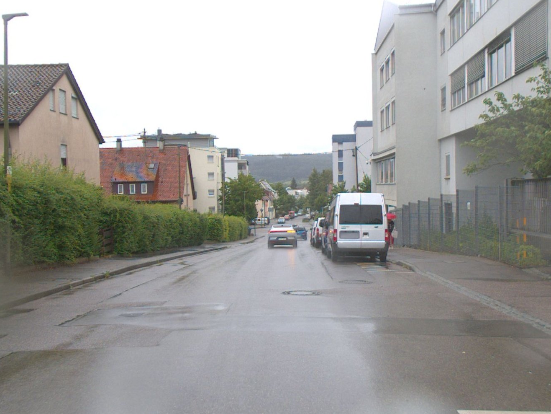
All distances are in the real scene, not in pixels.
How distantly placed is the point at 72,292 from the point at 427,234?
59.9ft

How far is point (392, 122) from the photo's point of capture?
4995 cm

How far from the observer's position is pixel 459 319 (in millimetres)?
9607

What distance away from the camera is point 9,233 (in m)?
16.6

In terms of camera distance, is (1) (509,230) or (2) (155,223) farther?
(2) (155,223)

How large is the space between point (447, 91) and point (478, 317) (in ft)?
109

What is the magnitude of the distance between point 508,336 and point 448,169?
122 ft

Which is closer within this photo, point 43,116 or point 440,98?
point 43,116

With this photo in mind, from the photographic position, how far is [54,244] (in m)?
19.9

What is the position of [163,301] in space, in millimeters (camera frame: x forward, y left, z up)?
(12878, 2132, -1705)

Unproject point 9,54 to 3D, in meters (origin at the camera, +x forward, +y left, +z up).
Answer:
(16.94, 6.60, 3.60)

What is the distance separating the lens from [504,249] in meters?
18.8

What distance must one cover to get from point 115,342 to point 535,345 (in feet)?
16.5

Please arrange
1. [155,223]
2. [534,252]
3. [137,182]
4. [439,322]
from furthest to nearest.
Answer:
1. [137,182]
2. [155,223]
3. [534,252]
4. [439,322]

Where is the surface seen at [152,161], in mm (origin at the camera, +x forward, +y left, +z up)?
(69741, 12677, 4402)

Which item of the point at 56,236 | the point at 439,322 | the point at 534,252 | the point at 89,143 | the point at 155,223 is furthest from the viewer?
the point at 89,143

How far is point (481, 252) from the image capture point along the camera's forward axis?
21.1m

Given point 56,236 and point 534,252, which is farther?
point 56,236

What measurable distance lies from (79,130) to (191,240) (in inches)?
474

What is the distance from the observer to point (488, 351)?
7360 mm

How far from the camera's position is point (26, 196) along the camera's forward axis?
1757cm

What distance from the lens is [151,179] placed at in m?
67.2

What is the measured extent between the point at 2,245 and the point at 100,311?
234 inches
